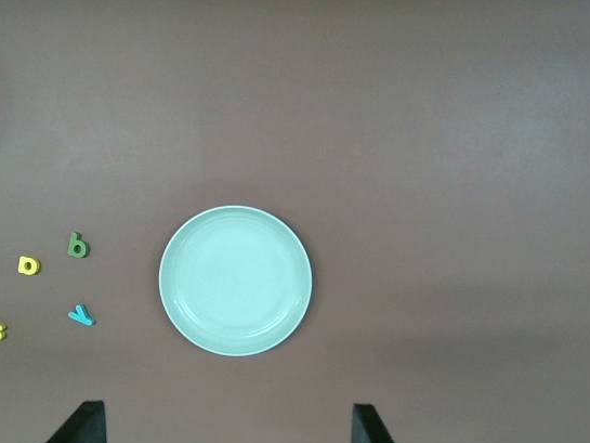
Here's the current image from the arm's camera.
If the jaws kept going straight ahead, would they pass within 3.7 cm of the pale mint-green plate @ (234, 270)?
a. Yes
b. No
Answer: a
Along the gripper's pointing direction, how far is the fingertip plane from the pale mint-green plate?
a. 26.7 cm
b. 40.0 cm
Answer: b
